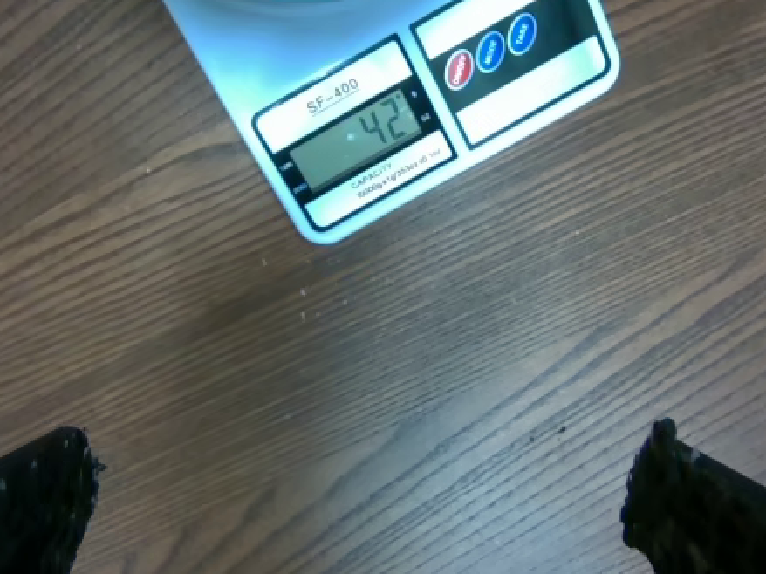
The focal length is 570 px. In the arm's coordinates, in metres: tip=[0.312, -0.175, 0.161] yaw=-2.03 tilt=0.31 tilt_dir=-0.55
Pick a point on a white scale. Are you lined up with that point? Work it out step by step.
White scale: pixel (383, 84)
Where the gripper would land: (359, 281)
Offset right in the image ≈ 0.009 m
Offset up in the image ≈ 0.085 m
Image right, in the arm's axes = (cos(yaw), sin(yaw)) = (cos(-2.03), sin(-2.03)) = (-0.443, -0.896)
Image up, in the arm's axes = (-sin(yaw), cos(yaw)) = (0.896, -0.443)
Move = offset right * image right + offset up * image up = 0.009 * (-0.443, -0.896) + 0.085 * (0.896, -0.443) = (0.072, -0.046) m
New position = tip + move = (0.312, -0.175) + (0.072, -0.046) = (0.384, -0.221) m
Length of the move = sqrt(0.072^2 + (-0.046)^2) = 0.085 m
Lined up (within 0.02 m)? 0.085 >= 0.02, so no
